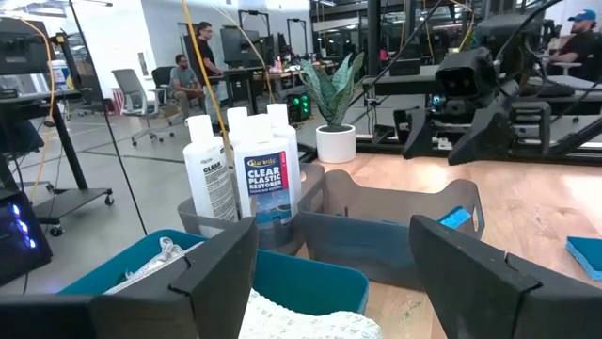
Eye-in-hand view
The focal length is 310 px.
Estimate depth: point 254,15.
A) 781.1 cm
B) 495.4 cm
B) 495.4 cm
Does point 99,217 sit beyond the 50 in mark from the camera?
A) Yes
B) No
A) Yes
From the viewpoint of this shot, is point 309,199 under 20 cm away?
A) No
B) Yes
A) No
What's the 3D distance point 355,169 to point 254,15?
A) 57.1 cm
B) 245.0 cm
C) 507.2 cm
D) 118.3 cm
C) 507.2 cm
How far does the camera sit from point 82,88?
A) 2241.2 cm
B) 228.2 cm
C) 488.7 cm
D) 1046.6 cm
B) 228.2 cm
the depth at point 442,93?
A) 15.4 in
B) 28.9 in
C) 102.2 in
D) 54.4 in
A) 15.4 in
